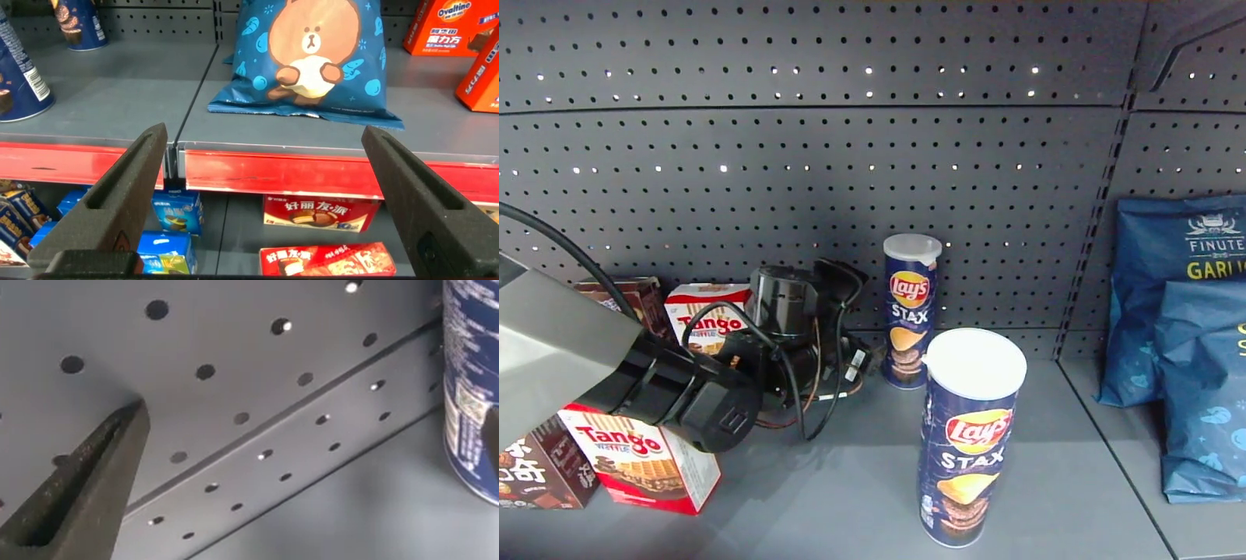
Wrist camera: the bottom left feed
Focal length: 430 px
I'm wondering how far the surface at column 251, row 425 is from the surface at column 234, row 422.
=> 0.3 inches
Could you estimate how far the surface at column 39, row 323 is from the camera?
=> 3.9 inches
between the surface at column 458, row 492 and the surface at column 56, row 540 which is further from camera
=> the surface at column 458, row 492
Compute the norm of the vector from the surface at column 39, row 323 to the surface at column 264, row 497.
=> 4.3 inches
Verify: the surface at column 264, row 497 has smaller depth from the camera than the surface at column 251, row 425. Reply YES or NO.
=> NO
